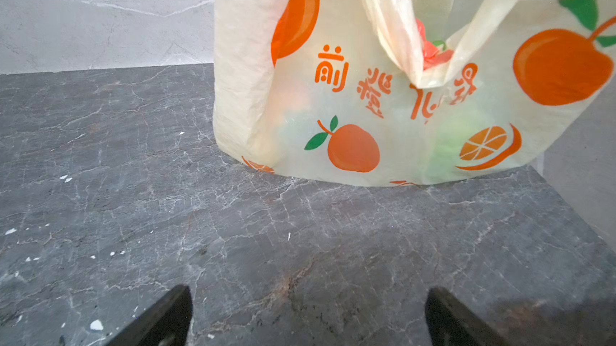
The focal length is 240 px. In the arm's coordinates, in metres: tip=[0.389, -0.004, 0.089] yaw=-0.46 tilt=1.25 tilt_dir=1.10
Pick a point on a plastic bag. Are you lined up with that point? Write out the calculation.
Plastic bag: at (352, 98)
Spot straight below the gripper: (305, 342)
Gap right in the image ≈ 0.032 m
Gap up in the image ≈ 0.122 m
Image right, in the arm's axes = (cos(yaw), sin(yaw)) = (cos(-0.46), sin(-0.46)) = (0.896, -0.444)
Image up, in the arm's axes = (-sin(yaw), cos(yaw)) = (0.444, 0.896)
Move = gap right · image right + gap up · image up = 0.032 · (0.896, -0.444) + 0.122 · (0.444, 0.896) = (0.083, 0.095) m
Goal = tip + move = (0.389, -0.004) + (0.083, 0.095) = (0.472, 0.091) m
Length of the move = √(0.083² + 0.095²) = 0.126 m
Lined up (within 0.02 m)? 0.126 ≥ 0.02, so no
